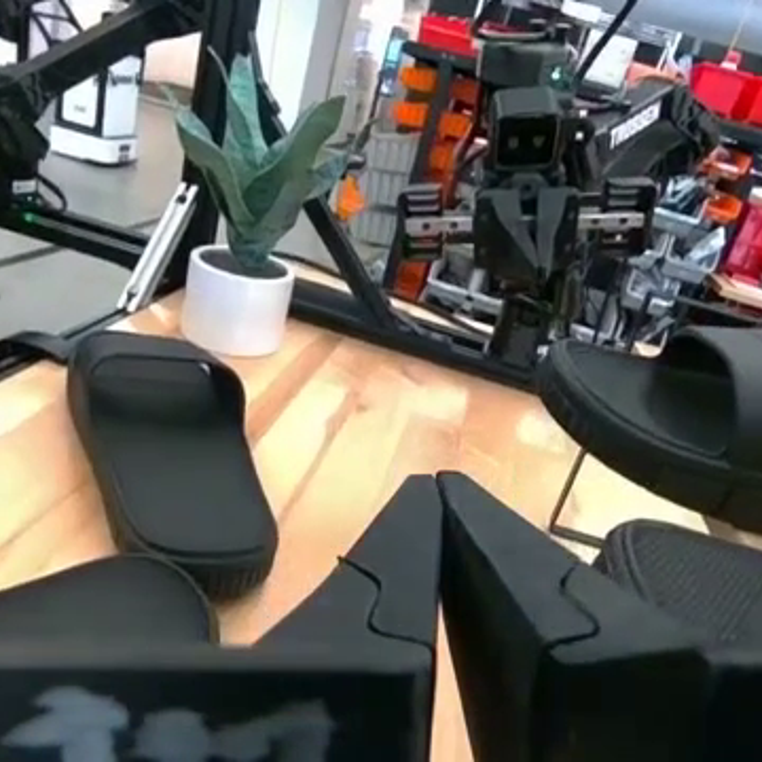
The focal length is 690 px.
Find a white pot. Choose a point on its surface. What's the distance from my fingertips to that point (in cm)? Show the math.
Where the fingertips would meet: at (433, 499), depth ≈ 10.9 cm
White pot: at (233, 314), depth ≈ 58.9 cm
Ahead = object depth − fingertip depth = 58.9 − 10.9 = 48.0 cm
Right of the fingertips ≈ -12.5 cm
Down from the fingertips ≈ -7.7 cm
Straight-line distance = √(ahead² + right² + down²) = √(48.0² + (-12.5)² + (-7.7)²) = 50.2 cm
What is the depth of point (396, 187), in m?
2.431
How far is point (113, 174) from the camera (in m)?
3.465
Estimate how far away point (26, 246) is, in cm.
278.2
